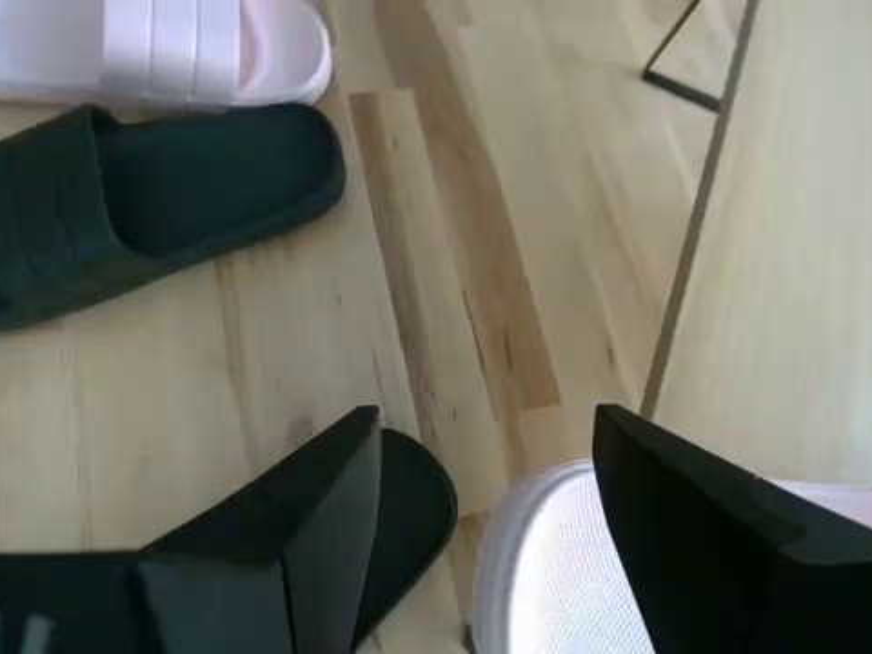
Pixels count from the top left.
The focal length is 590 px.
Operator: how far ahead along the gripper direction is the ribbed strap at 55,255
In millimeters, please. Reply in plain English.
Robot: 183 millimeters along the approach axis.
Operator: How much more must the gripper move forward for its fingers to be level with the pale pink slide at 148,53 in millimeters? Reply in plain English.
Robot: Still 262 millimeters.
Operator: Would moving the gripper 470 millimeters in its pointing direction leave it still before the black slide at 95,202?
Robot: No
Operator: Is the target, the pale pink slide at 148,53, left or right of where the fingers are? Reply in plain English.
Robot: Left!
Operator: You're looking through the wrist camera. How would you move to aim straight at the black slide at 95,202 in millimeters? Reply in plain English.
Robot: That's 178 millimeters left and 14 millimeters up.
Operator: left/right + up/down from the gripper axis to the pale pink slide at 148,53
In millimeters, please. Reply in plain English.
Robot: It's 174 millimeters left and 86 millimeters up.
